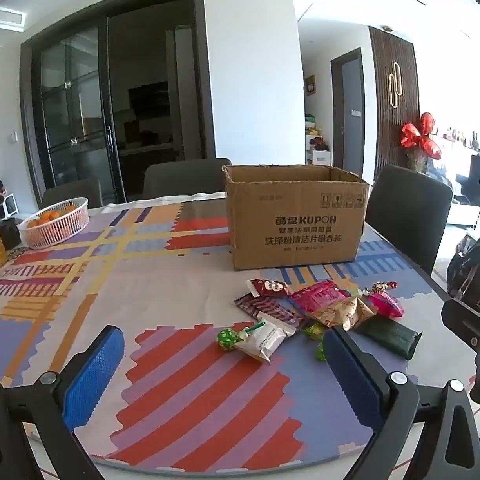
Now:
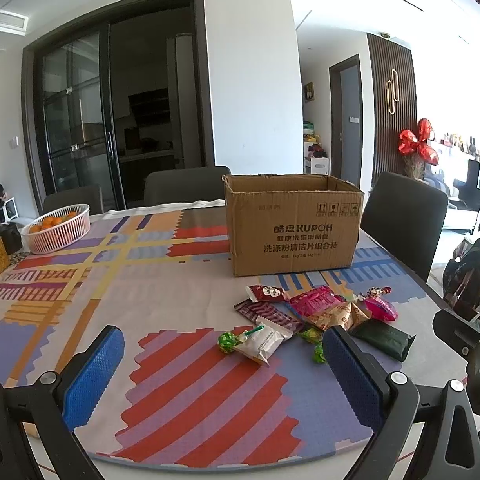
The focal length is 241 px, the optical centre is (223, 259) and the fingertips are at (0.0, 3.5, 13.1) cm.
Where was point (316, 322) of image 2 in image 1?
[320, 318]
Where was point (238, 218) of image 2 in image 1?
[238, 209]
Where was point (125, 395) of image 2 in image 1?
[121, 394]
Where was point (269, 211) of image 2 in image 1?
[271, 201]
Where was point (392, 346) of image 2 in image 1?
[398, 344]
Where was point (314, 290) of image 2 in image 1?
[317, 285]
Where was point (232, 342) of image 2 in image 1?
[232, 338]
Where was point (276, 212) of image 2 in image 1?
[278, 203]
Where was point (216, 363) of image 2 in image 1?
[215, 361]
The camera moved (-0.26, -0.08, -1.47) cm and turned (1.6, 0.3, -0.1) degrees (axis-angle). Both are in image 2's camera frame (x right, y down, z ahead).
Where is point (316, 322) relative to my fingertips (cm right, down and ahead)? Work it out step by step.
In image 1: (320, 318)
Lens distortion: small
Corrected for the turn = (320, 318) rotated by (-1.6, -0.3, 0.1) degrees = (319, 325)
Parallax in x = 319 − 316 = 3 px, too small to triangulate
Depth ≈ 28.6 cm
Right of the camera ≈ 12.0 cm
Down from the camera ≈ 8.2 cm
Offset = (right, down, depth) − fingertips = (12.0, 8.2, 28.6) − (0.0, 3.5, 13.1) = (12.0, 4.7, 15.5) cm
Would the fingertips close on that exact spot? no
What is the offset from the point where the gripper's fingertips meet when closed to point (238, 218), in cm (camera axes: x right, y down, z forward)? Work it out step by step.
In image 1: (238, 209)
Lens distortion: small
Corrected for the turn = (238, 209) rotated by (-1.6, -0.3, 0.1) degrees = (237, 216)
Parallax in y = 216 − 218 = -2 px, too small to triangulate
Depth ≈ 36.5 cm
Right of the camera = (x − centre x) × depth / focal length = (238 − 223) × 36.5 / 241 = 2.3 cm
Down from the camera = (y − centre y) × depth / focal length = (218 − 259) × 36.5 / 241 = -6.2 cm
Offset = (right, down, depth) − fingertips = (2.3, -6.2, 36.5) − (0.0, 3.5, 13.1) = (2.3, -9.7, 23.4) cm
Would the fingertips close on that exact spot? no
